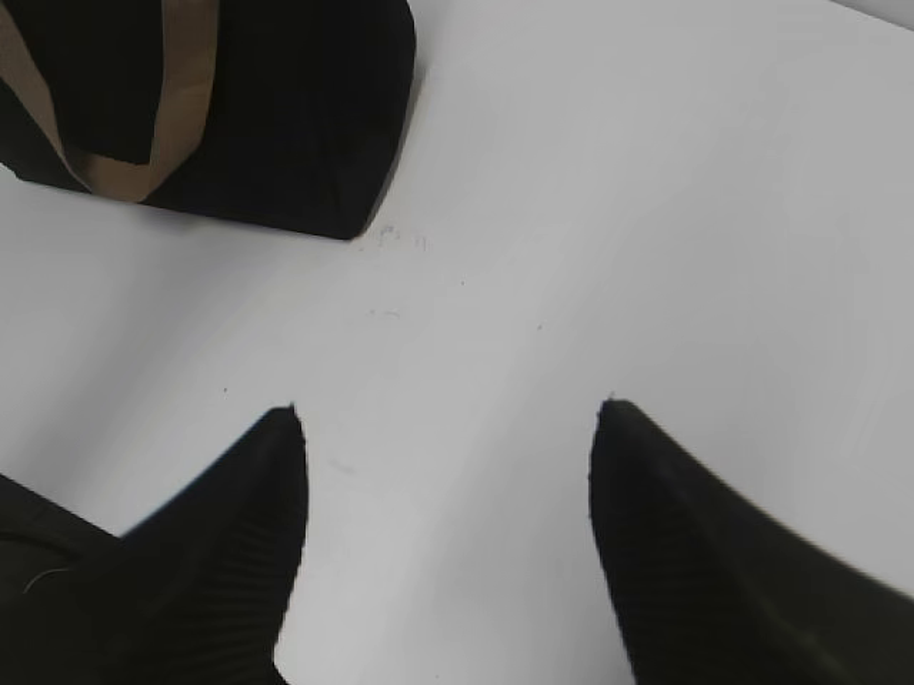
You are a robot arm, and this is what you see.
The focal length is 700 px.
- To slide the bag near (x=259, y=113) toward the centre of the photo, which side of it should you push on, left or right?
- Left.
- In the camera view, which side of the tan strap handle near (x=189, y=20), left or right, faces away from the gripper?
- Left.
